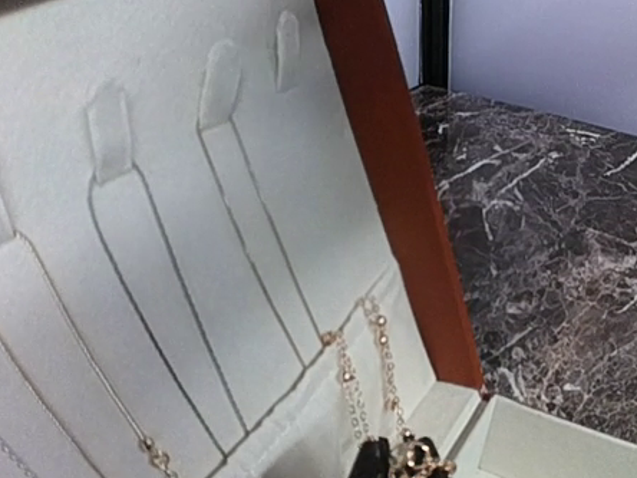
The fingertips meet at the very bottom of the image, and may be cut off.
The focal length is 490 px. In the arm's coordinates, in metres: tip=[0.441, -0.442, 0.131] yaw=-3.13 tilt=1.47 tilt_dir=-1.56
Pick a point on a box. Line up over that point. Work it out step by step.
Box: at (187, 170)
Spot straight below the gripper: below the image
Gap right in the image ~ -0.042 m
Gap up in the image ~ 0.034 m
Image right, in the arm's axes = (cos(yaw), sin(yaw)) = (cos(-3.13), sin(-3.13)) = (-1.000, -0.012)
Image up, in the arm's axes = (-sin(yaw), cos(yaw)) = (0.012, -1.000)
Move = gap right * image right + gap up * image up = -0.042 * (-1.000, -0.012) + 0.034 * (0.012, -1.000) = (0.042, -0.033) m
New position = tip + move = (0.441, -0.442) + (0.042, -0.033) = (0.483, -0.475) m
Length of the move = sqrt(0.042**2 + (-0.033)**2) = 0.053 m
Already lined up (within 0.02 m)? 0.053 >= 0.02, so no
